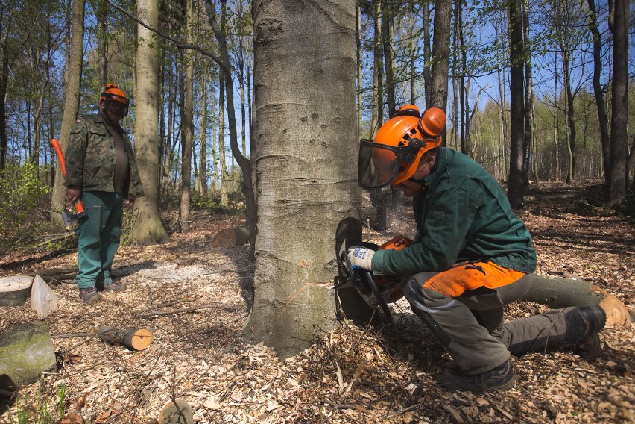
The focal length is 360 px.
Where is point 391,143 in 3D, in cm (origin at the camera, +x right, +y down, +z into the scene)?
(43, -39, 205)

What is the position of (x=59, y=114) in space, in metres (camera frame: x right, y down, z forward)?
(-18.10, -6.84, 25.12)

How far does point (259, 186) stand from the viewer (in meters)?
2.45

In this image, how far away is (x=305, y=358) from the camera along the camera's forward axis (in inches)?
88.8

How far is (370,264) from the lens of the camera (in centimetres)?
209

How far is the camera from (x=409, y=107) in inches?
87.0

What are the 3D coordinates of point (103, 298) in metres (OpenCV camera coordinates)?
(-2.28, 0.92, 3.80)

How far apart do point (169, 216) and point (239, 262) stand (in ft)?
28.6

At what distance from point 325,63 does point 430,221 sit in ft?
3.95

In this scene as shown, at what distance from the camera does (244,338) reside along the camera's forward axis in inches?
99.7

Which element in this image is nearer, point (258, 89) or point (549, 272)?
point (258, 89)

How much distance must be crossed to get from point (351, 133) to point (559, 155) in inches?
1612

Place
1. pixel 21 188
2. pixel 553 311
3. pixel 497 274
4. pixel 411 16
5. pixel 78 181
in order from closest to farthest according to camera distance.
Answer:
1. pixel 497 274
2. pixel 553 311
3. pixel 78 181
4. pixel 21 188
5. pixel 411 16

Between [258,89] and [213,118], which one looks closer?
[258,89]

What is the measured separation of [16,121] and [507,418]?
32801 millimetres

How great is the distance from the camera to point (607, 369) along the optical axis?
2.01 metres

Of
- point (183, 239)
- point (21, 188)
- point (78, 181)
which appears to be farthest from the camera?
point (183, 239)

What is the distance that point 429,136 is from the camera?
6.75ft

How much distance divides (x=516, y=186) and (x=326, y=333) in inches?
420

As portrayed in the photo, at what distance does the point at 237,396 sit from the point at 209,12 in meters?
4.90

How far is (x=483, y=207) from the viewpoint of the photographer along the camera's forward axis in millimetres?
1997

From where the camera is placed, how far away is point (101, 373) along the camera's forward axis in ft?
7.61

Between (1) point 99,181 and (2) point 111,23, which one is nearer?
(1) point 99,181
